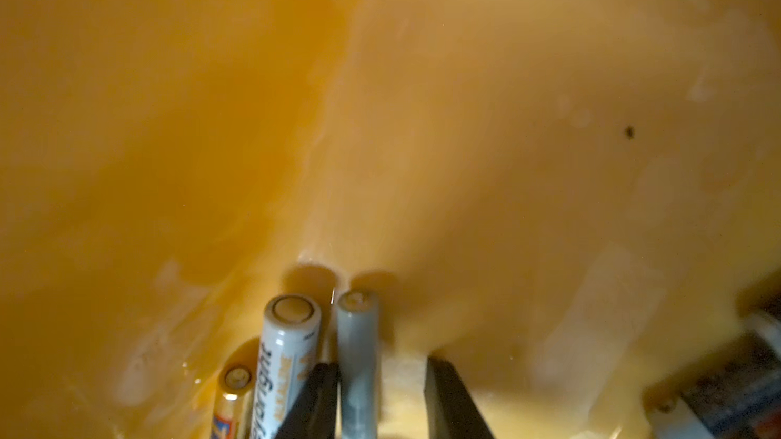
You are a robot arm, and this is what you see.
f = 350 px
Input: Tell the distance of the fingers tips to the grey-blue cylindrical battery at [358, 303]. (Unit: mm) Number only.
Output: 24
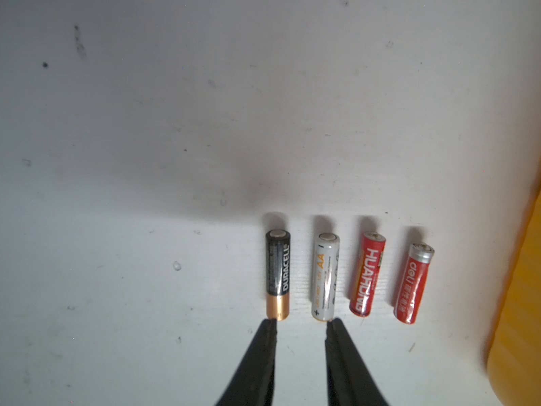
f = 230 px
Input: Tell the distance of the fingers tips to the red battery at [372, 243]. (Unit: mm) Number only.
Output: 57
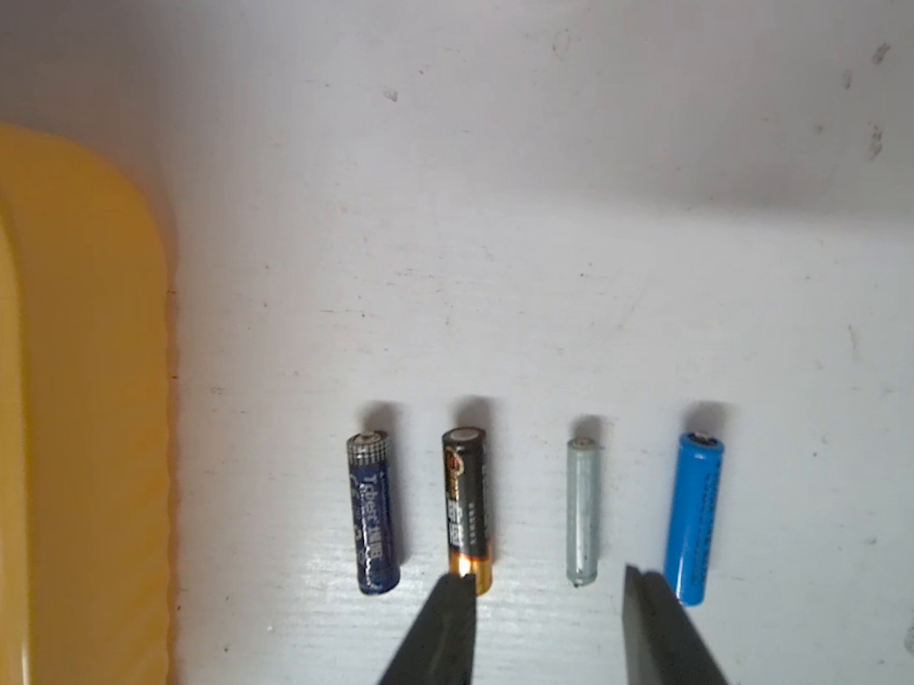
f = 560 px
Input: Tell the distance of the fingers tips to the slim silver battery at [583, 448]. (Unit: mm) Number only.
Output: 83
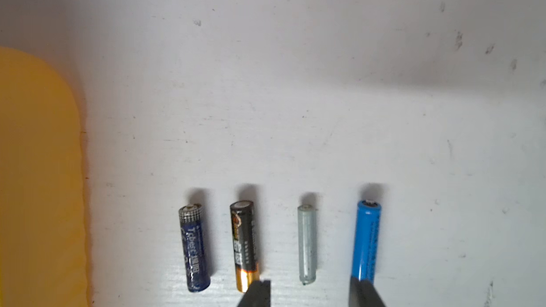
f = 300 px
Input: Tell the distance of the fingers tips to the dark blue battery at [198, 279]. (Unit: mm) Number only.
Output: 111
